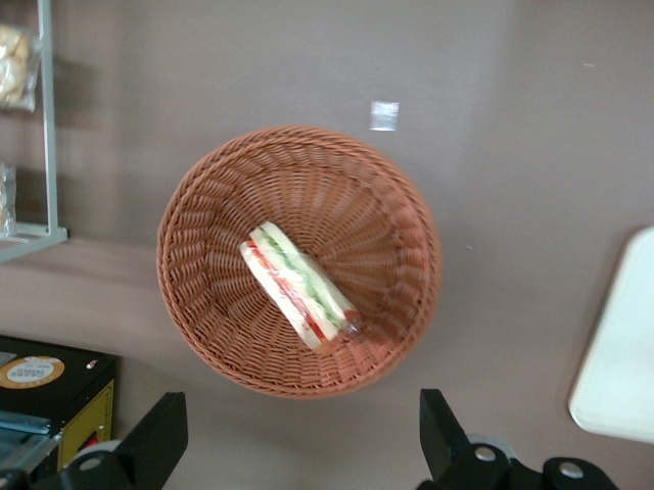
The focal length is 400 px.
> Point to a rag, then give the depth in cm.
This photo doesn't show any rag.
> Pixel (415, 131) is less than 30 centimeters from camera, true?
no
> How much distance lies between pixel (389, 251) and pixel (191, 342), point to point, in cm?
about 24.2 centimeters
> At which pixel can you see a sandwich, and how far away, in cm?
(299, 290), 37.6 centimeters
> For this image, determine the depth of the cream tray at (618, 379). Answer in cm.
about 48.6 centimeters
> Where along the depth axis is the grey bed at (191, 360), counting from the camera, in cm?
The camera can't see the grey bed from here.
